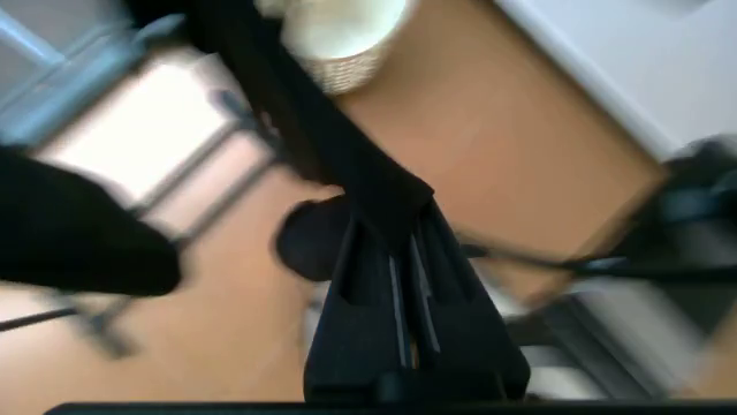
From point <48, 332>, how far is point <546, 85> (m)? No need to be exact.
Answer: 1.71
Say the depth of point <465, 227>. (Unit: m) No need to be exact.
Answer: 1.24
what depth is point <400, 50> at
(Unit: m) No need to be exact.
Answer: 1.20
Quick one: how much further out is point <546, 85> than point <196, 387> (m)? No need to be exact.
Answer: 0.23
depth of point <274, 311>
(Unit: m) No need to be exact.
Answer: 1.12
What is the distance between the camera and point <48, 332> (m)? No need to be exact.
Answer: 1.00
